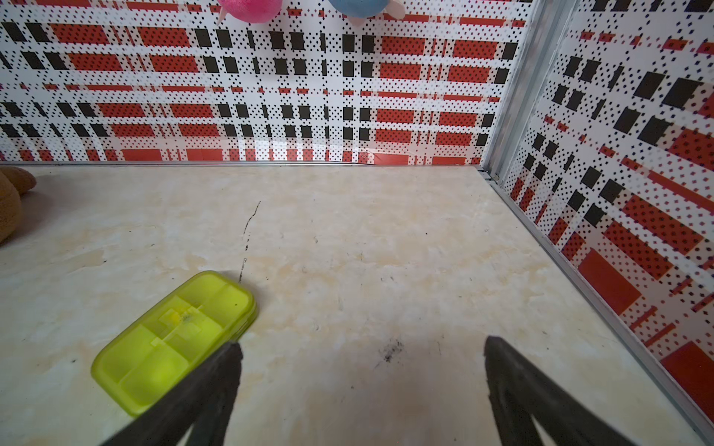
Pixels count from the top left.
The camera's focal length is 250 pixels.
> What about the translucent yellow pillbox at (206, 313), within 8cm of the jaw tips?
no
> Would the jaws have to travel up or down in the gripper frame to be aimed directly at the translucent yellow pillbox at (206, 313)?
down
